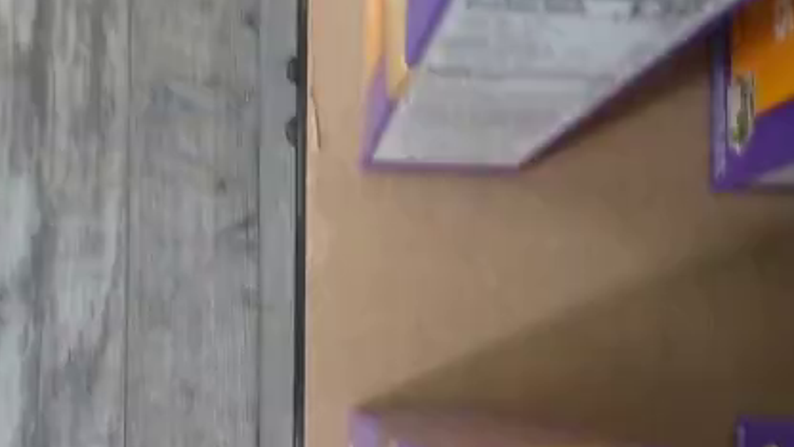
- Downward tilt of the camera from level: 82°
